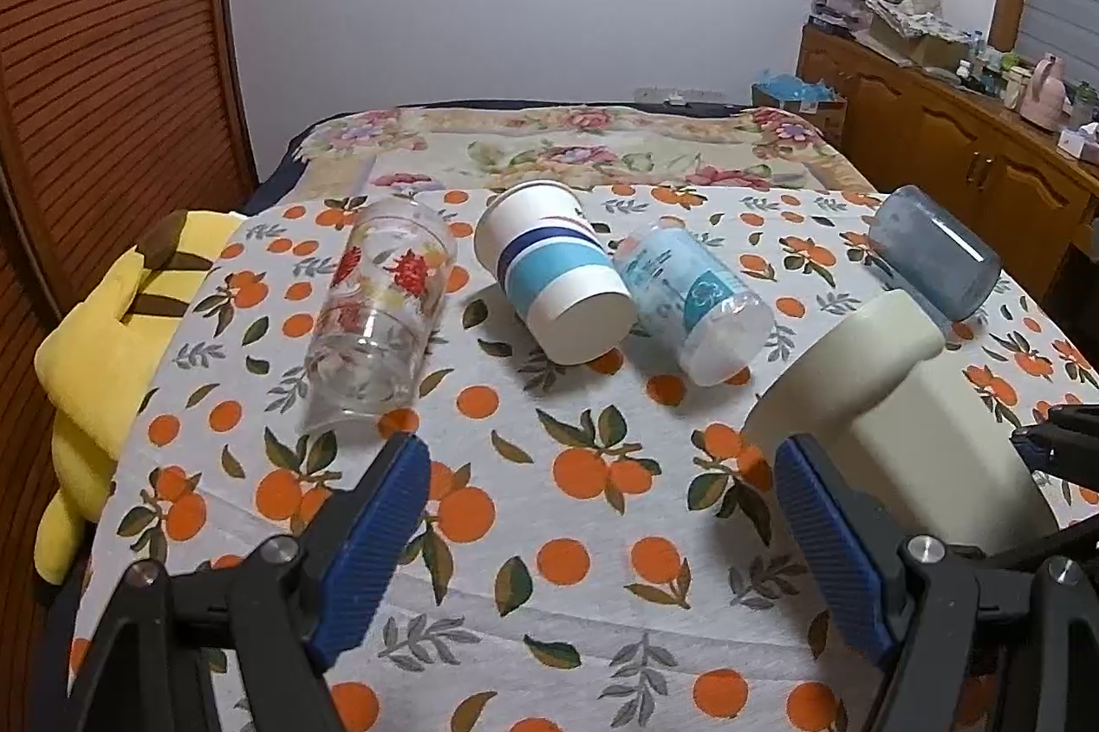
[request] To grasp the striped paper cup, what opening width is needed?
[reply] ~5.3 cm
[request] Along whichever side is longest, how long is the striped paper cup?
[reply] ~10.3 cm
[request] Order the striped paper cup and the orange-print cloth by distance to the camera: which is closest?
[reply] the orange-print cloth
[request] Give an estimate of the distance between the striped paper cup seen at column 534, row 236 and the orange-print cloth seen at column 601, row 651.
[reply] ~19.5 cm
